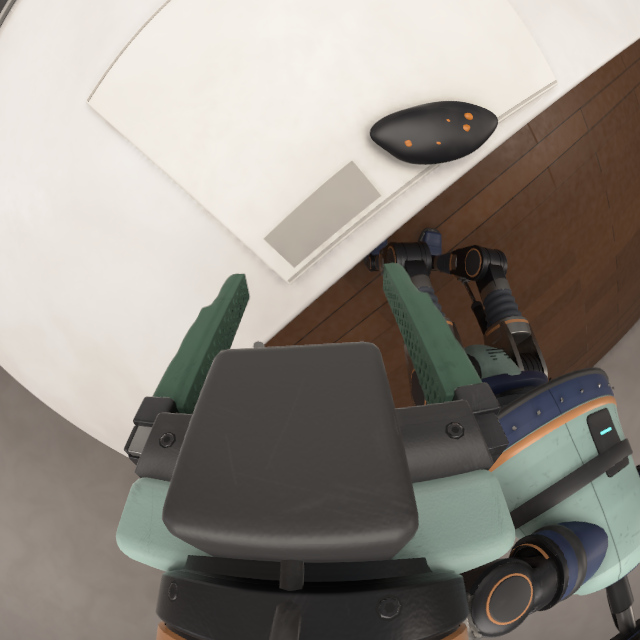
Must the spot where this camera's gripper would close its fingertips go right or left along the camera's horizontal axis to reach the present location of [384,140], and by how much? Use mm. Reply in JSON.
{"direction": "right", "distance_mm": 85}

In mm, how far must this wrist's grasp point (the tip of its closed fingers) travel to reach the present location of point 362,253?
294

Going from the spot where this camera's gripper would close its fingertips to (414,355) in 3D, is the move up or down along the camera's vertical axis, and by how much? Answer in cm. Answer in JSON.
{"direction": "down", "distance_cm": 3.8}

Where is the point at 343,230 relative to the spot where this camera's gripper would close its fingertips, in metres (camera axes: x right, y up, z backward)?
(0.038, 0.108, -0.238)

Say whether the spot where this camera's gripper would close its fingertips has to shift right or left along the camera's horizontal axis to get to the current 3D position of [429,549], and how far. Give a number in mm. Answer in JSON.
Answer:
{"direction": "right", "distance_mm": 22}

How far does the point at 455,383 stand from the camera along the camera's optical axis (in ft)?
0.263

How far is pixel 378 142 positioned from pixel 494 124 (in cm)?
17.9

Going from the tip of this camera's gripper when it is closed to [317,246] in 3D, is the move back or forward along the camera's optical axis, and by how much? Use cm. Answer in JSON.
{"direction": "forward", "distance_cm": 24.8}

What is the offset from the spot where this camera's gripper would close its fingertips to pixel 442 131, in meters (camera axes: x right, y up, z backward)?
(0.163, 0.222, -0.125)

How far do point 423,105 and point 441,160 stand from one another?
81mm

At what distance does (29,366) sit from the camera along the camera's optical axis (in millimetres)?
551

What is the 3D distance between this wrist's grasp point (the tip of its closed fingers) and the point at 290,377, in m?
0.127

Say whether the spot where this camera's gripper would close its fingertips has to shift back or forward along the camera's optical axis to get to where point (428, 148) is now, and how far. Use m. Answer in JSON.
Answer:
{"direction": "forward", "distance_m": 0.139}

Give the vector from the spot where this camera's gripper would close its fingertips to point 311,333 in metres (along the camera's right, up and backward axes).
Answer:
(-0.040, -0.092, -1.285)

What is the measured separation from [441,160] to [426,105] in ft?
0.264

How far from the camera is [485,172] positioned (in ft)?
3.290

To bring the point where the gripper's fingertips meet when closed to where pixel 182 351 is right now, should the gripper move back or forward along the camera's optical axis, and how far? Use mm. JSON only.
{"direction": "back", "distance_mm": 63}

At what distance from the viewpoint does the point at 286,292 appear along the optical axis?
0.473 meters

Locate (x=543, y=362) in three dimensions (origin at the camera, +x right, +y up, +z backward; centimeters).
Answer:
(57.6, -11.0, -57.3)

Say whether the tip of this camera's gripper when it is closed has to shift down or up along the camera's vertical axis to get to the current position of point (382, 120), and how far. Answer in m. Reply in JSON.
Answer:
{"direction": "up", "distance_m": 0.232}
